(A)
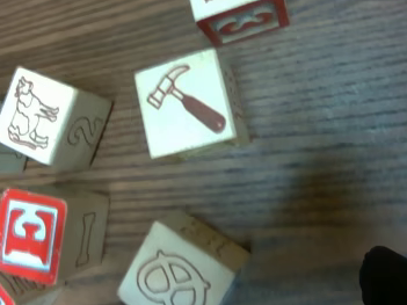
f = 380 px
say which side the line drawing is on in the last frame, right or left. left
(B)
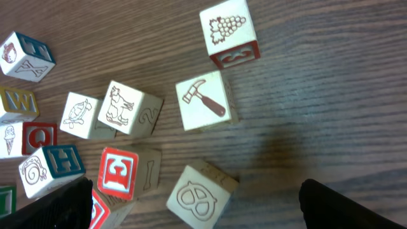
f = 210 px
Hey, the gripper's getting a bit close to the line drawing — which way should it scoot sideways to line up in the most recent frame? left
